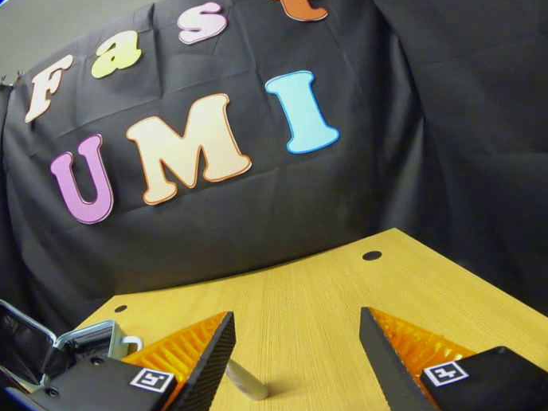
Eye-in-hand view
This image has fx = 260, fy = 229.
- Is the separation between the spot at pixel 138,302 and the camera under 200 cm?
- yep
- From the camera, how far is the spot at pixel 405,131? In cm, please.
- 74.8 cm.
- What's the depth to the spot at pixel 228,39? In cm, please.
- Approximately 74.3 cm.
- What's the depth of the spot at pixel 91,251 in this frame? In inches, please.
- It's roughly 30.9 in from the lens.
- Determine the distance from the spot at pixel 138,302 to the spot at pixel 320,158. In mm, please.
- About 842 mm, straight-line.
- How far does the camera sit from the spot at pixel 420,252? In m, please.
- That's 0.582 m.
